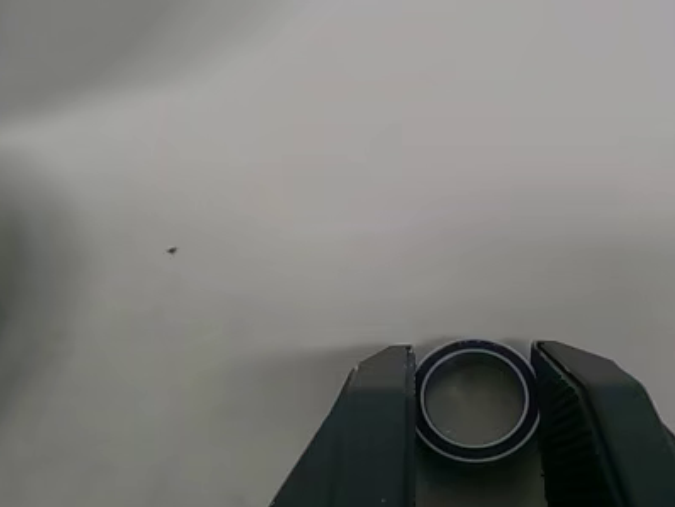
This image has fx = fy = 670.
Q1. How far from the camera would you say the surface at <122, 319> is? Give it in centimetres.
A1. The camera is 11.0 cm from the surface at <122, 319>.

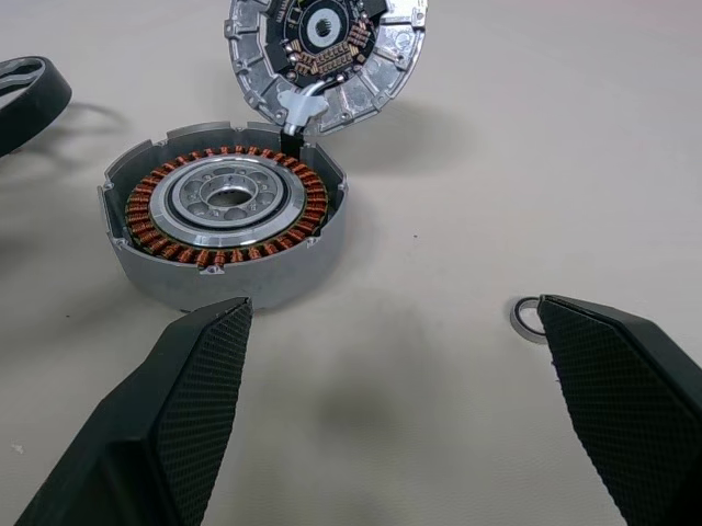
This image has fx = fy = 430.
Q2. How far from the camera would you say the surface at <148, 300> is? Give it in centimetres.
A2. The camera is 16.2 cm from the surface at <148, 300>.

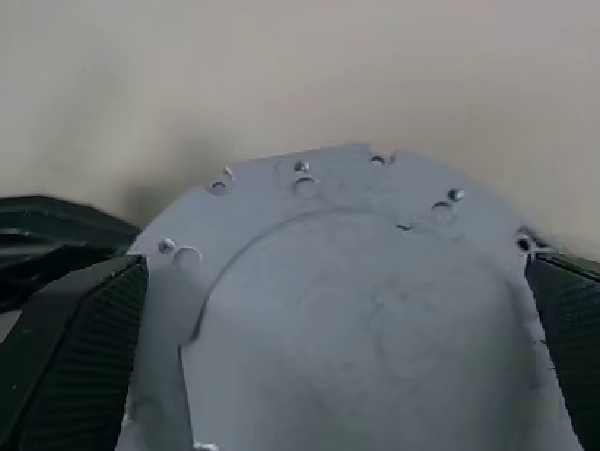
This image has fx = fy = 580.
Q3. How far from the camera would you say the lid @ <358, 356> is? Give it in centimetres.
A3. The camera is 9.2 cm from the lid @ <358, 356>.

